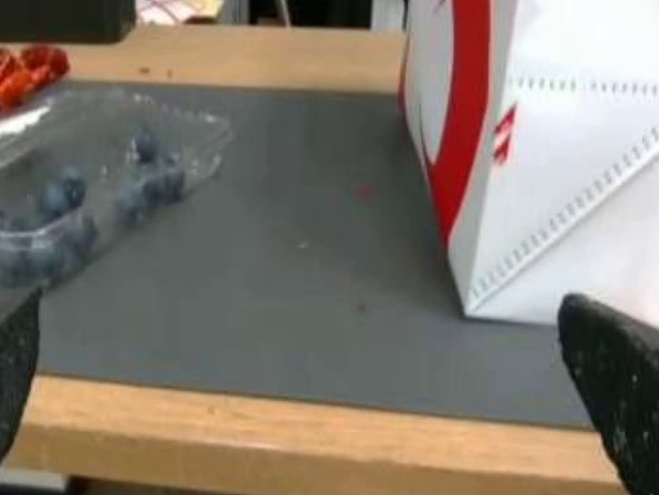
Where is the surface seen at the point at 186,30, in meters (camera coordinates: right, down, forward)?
(-0.196, -0.221, 0.839)

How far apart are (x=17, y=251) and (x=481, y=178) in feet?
0.821

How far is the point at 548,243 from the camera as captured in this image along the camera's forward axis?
0.329m

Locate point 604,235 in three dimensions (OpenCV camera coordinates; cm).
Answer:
(13.4, -0.4, 33.0)

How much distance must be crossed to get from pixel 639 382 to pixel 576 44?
0.724 feet

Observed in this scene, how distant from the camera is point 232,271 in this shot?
37.0cm

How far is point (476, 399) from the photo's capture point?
297 mm

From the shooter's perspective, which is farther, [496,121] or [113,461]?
[496,121]

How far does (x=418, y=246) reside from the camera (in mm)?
406

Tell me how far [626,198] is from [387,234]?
143mm

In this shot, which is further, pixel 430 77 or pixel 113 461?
pixel 430 77

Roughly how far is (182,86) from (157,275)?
0.315 metres

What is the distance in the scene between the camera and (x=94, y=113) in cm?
48.8

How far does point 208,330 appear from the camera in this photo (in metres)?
0.323

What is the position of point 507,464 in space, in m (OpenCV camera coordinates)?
(0.073, 0.068, 0.269)

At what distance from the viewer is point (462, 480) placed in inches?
10.46

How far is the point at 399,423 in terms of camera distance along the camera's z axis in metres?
0.283

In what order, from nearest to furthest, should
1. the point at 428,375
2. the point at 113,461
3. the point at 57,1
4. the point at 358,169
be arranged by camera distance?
the point at 113,461
the point at 428,375
the point at 358,169
the point at 57,1

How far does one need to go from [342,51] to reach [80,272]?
49.3 centimetres

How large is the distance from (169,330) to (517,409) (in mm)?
172

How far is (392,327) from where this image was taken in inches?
13.25

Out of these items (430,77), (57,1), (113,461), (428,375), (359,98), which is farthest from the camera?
(57,1)

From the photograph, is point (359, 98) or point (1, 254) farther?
point (359, 98)
